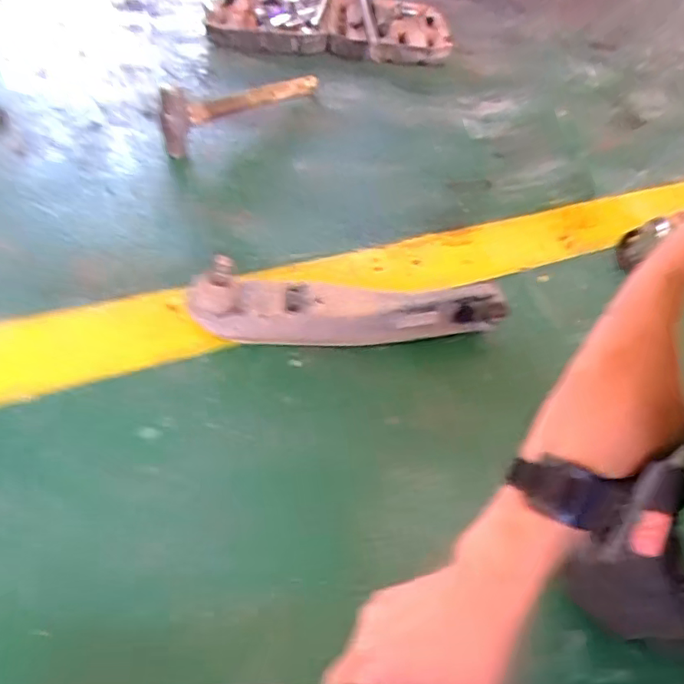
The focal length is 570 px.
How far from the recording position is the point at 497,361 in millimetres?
647

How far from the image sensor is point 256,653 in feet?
1.37

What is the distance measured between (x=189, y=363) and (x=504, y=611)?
0.40m

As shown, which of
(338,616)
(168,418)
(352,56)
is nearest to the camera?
(338,616)

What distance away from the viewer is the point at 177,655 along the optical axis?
1.350 feet

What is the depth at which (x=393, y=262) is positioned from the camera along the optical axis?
769 mm

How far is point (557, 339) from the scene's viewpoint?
686mm

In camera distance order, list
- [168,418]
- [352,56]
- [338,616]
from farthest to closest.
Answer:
1. [352,56]
2. [168,418]
3. [338,616]

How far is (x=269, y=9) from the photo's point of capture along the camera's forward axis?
1.30 metres

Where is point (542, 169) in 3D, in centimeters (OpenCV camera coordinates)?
(35.7, -30.6, 100.9)

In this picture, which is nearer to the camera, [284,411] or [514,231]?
[284,411]

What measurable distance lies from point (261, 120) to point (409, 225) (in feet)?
1.26

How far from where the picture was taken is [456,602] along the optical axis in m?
0.34

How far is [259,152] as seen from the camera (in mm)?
945

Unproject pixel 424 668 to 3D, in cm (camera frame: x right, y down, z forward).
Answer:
(4.8, 19.1, 33.1)

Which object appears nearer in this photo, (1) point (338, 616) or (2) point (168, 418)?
(1) point (338, 616)

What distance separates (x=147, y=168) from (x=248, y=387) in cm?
46.5

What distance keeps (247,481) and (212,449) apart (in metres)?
0.05

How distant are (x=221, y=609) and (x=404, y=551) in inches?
6.05

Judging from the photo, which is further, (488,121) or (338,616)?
(488,121)

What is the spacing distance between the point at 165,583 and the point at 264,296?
30.9cm

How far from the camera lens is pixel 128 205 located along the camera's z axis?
80.7 centimetres

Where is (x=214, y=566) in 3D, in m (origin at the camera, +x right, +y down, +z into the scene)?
(-0.104, 0.183, 0.462)
